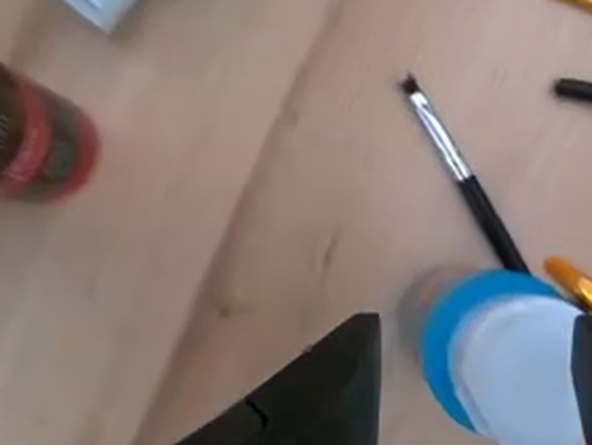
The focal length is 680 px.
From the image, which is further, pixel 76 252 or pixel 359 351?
pixel 76 252

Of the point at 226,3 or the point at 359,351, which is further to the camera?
the point at 226,3

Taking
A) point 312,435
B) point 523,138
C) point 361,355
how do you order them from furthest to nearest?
point 523,138 → point 361,355 → point 312,435

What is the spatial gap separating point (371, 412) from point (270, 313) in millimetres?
119

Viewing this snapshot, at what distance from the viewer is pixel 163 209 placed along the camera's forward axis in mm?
215

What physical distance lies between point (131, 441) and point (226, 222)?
7.1 cm

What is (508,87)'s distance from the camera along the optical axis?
0.687 ft

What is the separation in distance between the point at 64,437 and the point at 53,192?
7.2cm

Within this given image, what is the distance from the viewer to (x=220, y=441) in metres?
0.068

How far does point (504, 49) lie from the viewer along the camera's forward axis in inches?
8.27

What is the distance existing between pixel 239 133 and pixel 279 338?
0.063m

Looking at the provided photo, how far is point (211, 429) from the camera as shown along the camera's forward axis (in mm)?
72

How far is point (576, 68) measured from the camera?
0.208 m

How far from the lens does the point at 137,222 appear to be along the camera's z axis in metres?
0.216

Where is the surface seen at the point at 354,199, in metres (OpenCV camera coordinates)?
(0.019, -0.007, 0.211)

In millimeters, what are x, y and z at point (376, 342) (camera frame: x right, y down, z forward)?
(12, 17, 97)

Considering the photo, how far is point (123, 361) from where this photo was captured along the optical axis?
0.702 ft
